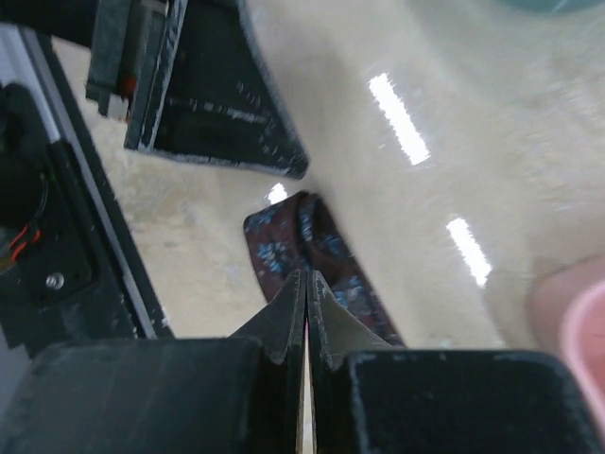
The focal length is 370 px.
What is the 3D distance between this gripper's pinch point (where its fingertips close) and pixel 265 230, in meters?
0.097

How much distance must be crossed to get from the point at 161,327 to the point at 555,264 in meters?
0.290

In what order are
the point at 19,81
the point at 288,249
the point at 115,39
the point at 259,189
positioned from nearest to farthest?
the point at 115,39
the point at 288,249
the point at 259,189
the point at 19,81

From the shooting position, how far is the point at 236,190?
0.288 meters

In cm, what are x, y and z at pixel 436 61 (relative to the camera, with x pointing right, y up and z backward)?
(8.6, 11.8, -25.3)

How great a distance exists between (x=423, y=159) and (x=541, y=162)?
7.3cm

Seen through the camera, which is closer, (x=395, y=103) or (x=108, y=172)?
(x=395, y=103)

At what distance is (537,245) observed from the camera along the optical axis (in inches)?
9.27

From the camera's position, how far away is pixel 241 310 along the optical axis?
0.935ft

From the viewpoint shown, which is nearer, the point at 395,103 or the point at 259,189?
the point at 395,103

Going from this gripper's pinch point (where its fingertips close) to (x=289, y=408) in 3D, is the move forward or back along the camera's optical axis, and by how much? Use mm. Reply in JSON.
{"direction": "back", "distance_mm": 95}

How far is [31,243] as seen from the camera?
0.322m

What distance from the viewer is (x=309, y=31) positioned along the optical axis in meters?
0.276

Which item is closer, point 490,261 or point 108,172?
point 490,261

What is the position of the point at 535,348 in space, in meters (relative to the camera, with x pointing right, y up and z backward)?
(0.143, -0.074, -0.234)

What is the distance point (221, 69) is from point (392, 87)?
14.8 centimetres

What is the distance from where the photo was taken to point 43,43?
339mm

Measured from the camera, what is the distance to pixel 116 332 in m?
0.308

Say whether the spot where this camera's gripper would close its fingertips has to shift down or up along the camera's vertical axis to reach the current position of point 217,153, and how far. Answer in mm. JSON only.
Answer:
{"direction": "up", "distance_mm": 53}

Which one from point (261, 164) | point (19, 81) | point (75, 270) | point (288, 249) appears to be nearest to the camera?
point (261, 164)

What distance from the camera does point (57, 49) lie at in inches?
13.18

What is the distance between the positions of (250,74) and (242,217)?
0.471ft

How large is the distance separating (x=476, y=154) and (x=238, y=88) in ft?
0.547

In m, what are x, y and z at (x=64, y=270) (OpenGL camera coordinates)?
(-0.209, -0.032, -0.313)

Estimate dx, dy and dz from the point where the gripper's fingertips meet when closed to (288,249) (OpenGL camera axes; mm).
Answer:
(-12, 8, -83)

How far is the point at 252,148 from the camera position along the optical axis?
173 millimetres

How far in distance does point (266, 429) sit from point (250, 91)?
5.64 inches
